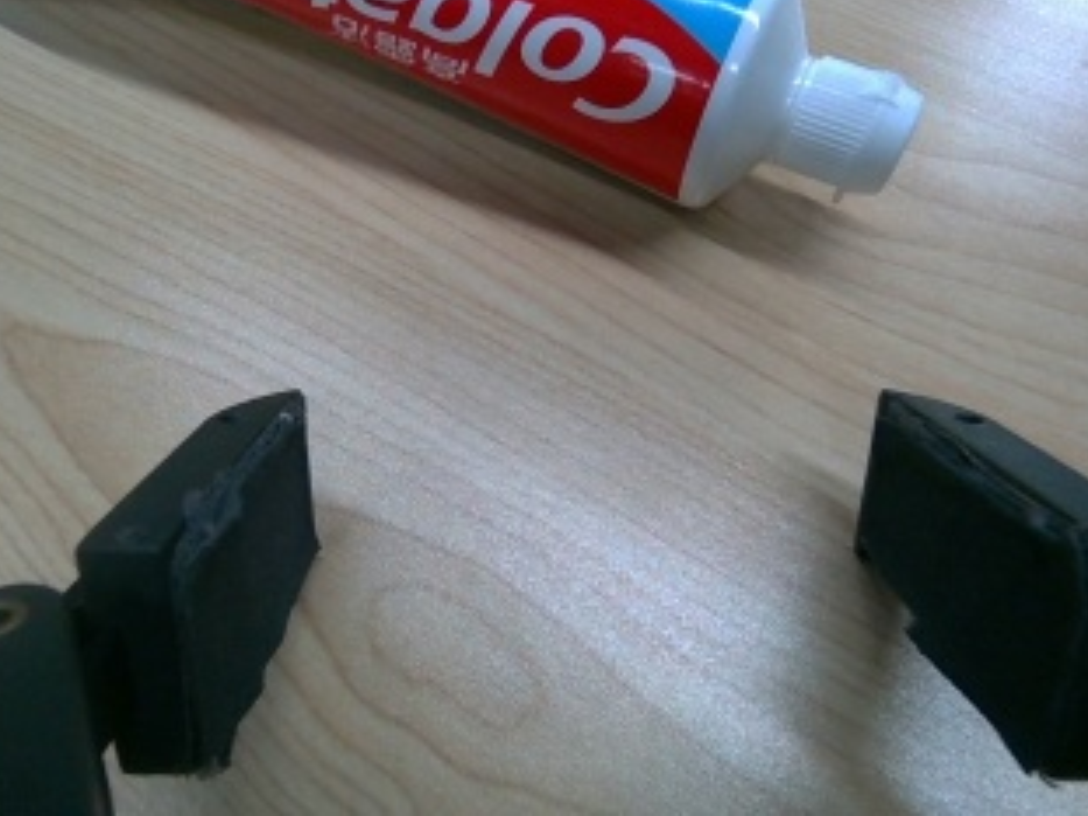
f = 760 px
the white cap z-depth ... 11cm
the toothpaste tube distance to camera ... 11cm
